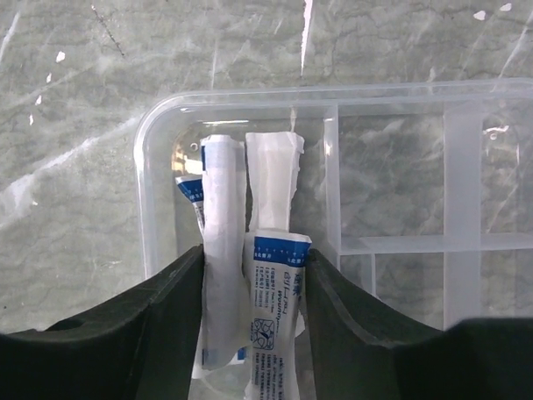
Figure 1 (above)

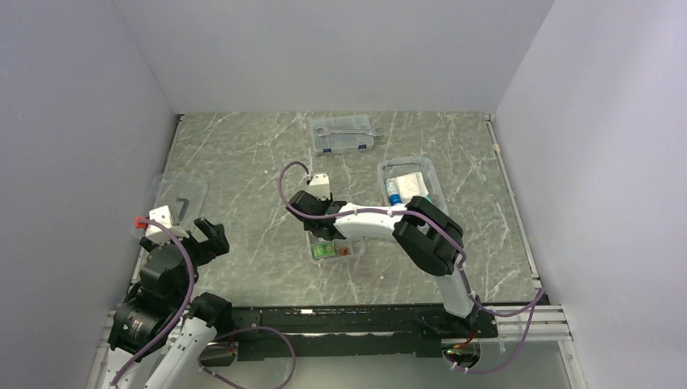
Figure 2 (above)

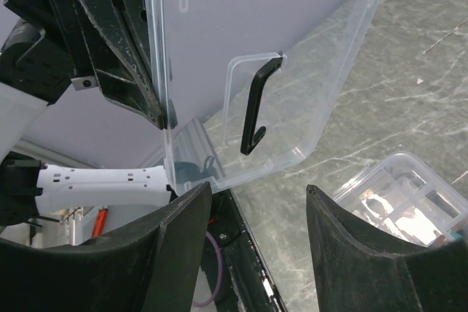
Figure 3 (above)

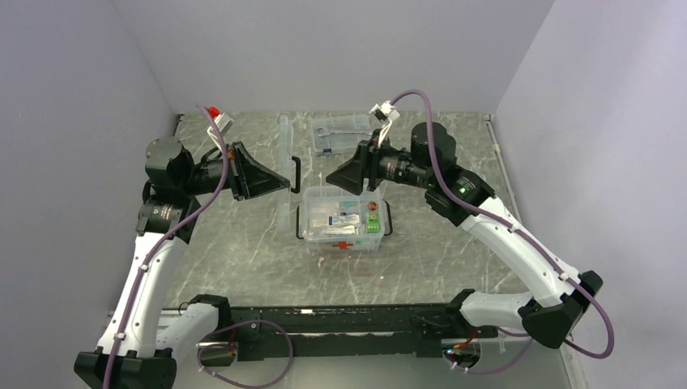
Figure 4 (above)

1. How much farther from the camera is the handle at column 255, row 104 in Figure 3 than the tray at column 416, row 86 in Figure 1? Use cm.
3.8 cm
